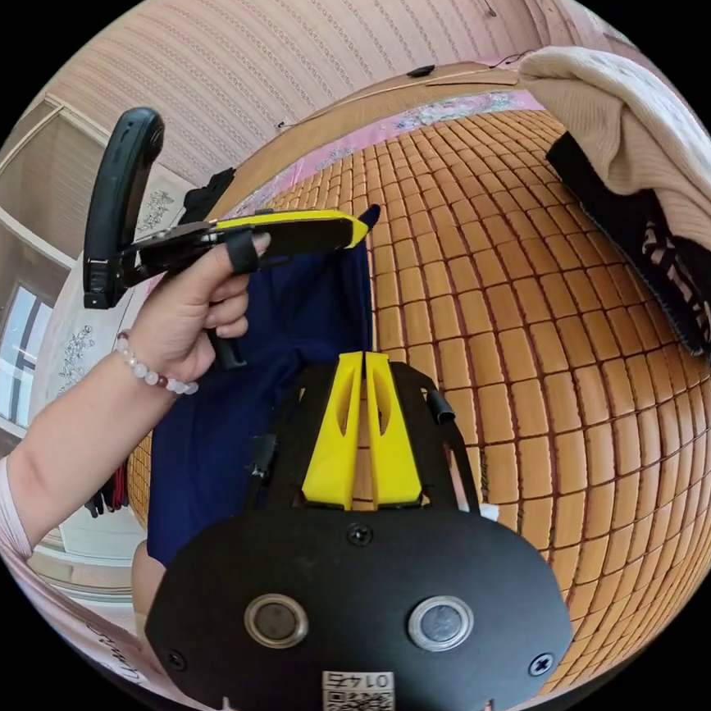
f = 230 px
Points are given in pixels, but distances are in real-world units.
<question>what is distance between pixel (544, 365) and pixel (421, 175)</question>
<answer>26.8 cm</answer>
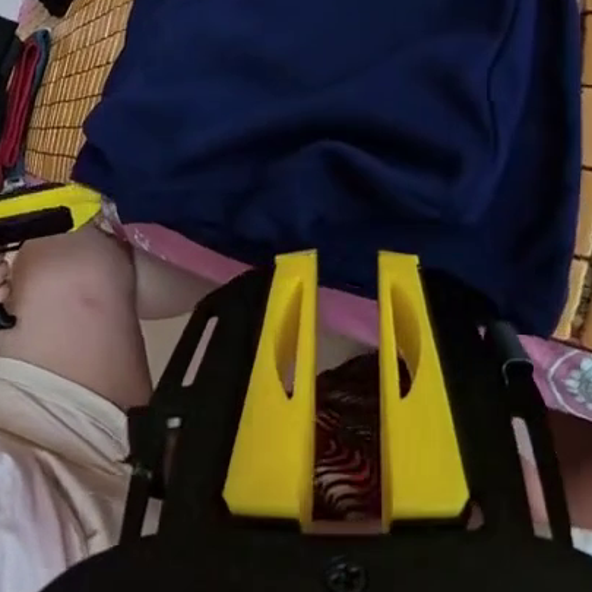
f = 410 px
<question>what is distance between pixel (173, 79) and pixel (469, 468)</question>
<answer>34.9 cm</answer>
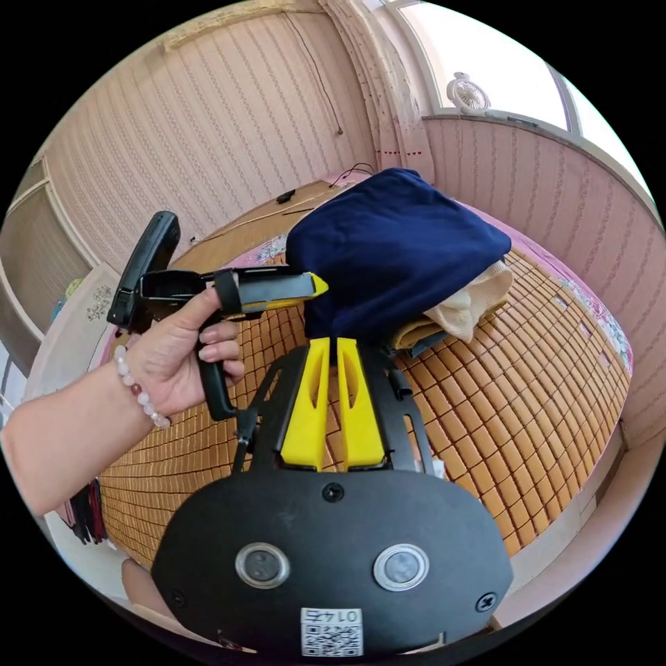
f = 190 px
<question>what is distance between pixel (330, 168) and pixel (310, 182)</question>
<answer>19.2 cm</answer>
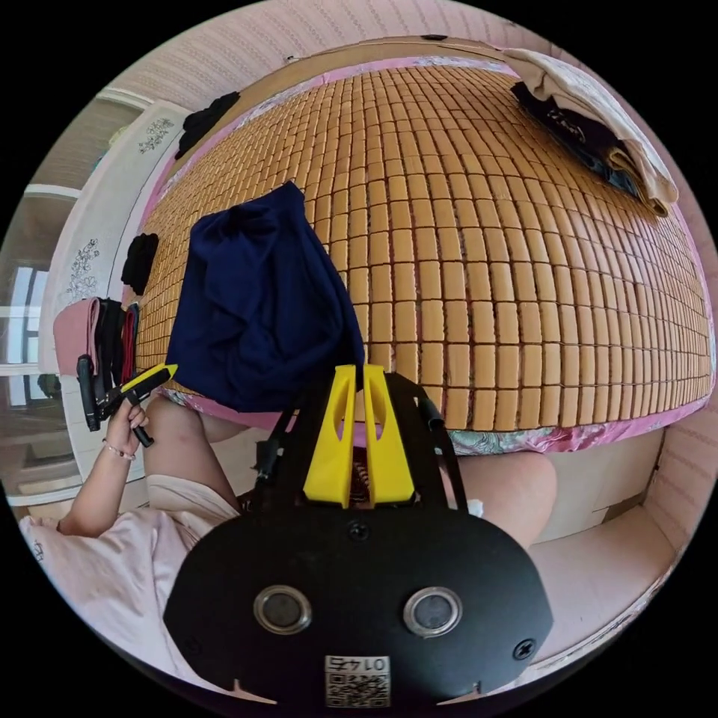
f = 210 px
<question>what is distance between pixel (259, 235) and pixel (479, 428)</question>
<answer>31.5 cm</answer>
